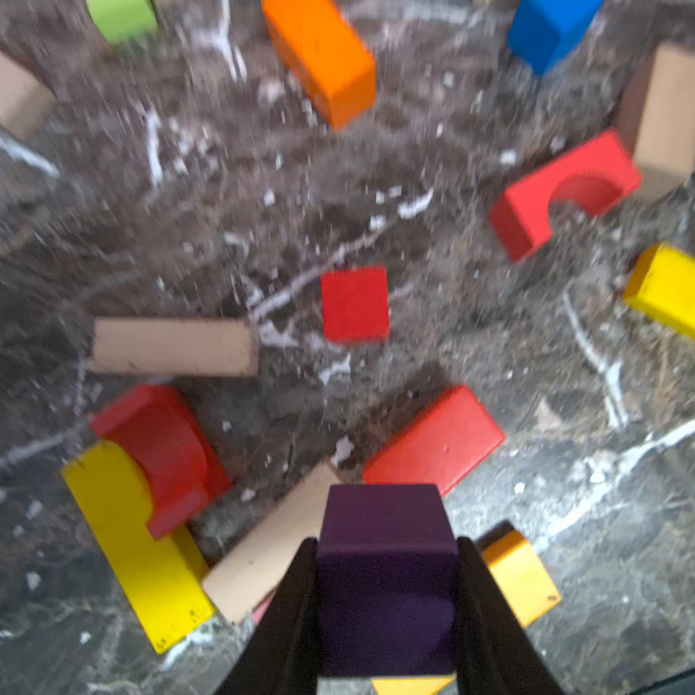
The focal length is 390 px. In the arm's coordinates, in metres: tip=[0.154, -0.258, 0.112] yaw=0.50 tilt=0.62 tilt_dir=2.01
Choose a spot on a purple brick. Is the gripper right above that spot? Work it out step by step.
Purple brick: pixel (386, 553)
Where the gripper would land: (387, 557)
Error right in the picture: about -0.001 m
Error up in the picture: about 0.006 m
Picture right, in the arm's axes = (cos(yaw), sin(yaw)) = (cos(0.50), sin(0.50)) = (0.878, 0.479)
Picture up, in the arm's axes = (-sin(yaw), cos(yaw)) = (-0.479, 0.878)
Move = error right * picture right + error up * picture up = -0.001 * (0.878, 0.479) + 0.006 * (-0.479, 0.878) = (-0.004, 0.005) m
Goal = tip + move = (0.154, -0.258) + (-0.004, 0.005) = (0.150, -0.253) m
Length of the move = sqrt((-0.004)^2 + 0.005^2) = 0.006 m
Lined up (within 0.02 m)? 0.006 < 0.02, so yes
